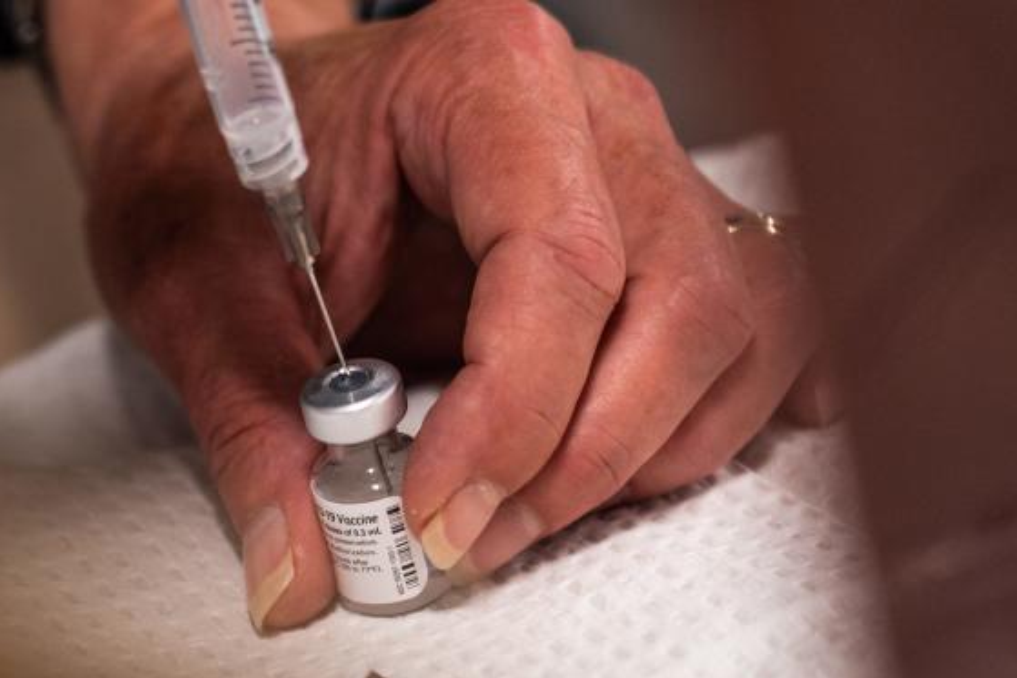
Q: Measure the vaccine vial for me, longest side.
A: 1.4in
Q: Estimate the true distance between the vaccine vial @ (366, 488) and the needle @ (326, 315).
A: 1.2in
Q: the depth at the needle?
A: 13.5in
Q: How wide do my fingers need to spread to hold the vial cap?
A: 0.6in
